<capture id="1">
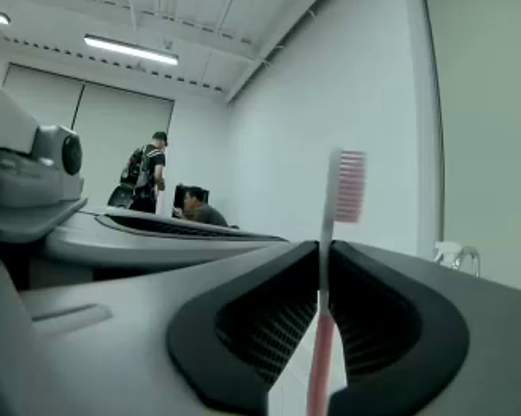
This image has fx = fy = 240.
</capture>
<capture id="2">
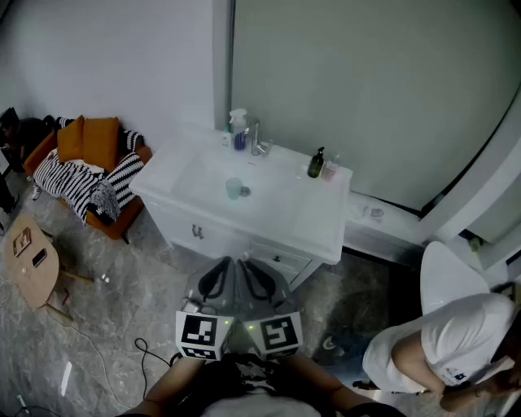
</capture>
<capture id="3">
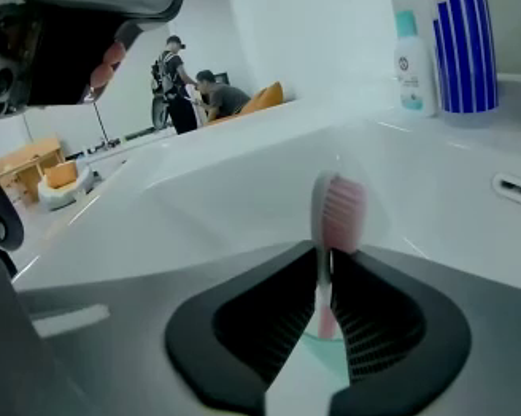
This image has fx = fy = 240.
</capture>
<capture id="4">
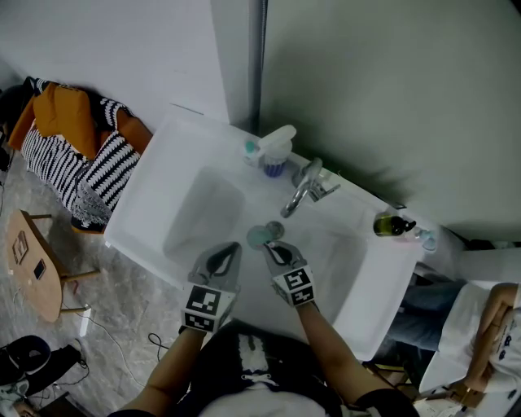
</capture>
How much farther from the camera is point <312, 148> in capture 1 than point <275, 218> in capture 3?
122cm.
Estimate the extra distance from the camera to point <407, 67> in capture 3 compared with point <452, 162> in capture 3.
3cm.
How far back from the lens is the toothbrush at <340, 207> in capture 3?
11cm.
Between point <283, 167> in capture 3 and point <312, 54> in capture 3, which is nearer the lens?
Point <283, 167> in capture 3.
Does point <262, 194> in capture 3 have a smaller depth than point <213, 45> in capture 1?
Yes.
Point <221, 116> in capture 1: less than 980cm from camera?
Yes.
